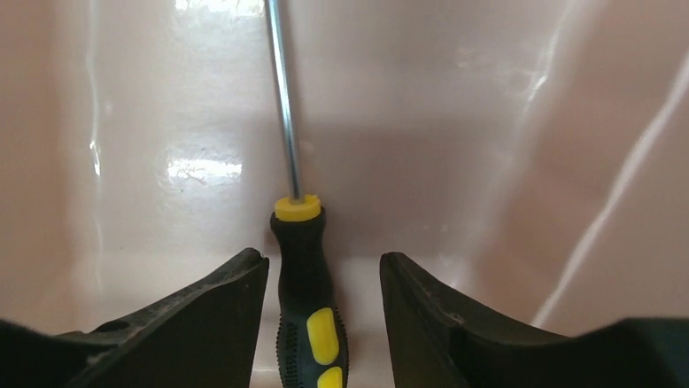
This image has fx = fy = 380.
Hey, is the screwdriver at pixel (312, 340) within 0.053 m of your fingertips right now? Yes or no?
Yes
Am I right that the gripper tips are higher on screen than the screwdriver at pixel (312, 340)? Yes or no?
Yes
